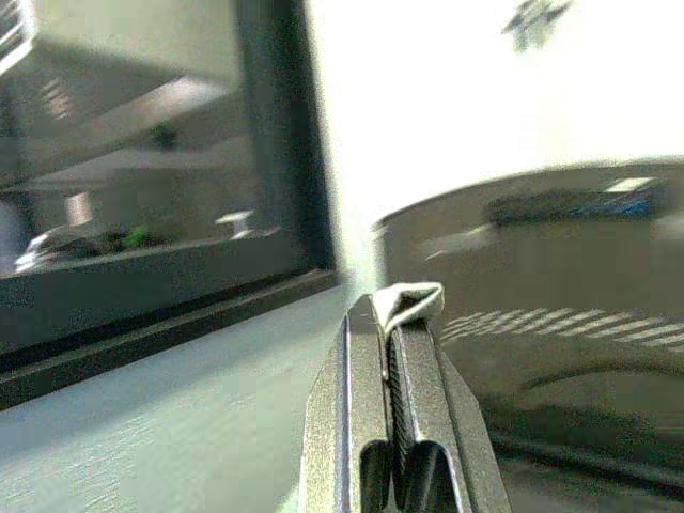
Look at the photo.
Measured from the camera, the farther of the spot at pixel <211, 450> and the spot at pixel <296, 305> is the spot at pixel <296, 305>.
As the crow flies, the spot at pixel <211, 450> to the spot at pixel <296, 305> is 23 cm.
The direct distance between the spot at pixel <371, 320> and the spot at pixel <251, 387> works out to 49 cm.
